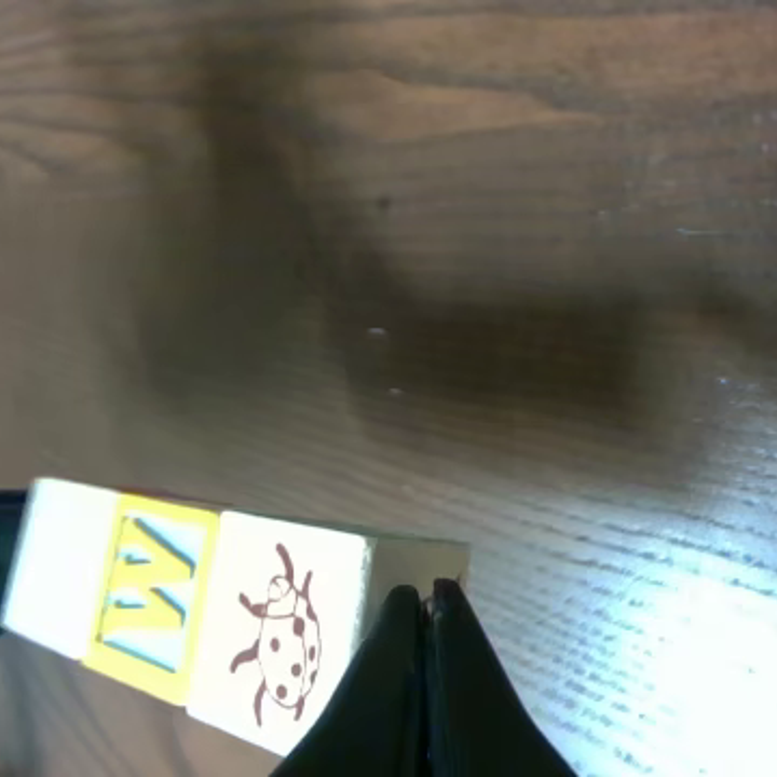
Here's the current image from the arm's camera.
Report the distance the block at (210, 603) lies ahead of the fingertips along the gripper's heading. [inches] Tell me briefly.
Approx. 0.4 inches.
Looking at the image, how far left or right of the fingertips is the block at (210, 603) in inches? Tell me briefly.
Just about 1.2 inches left.
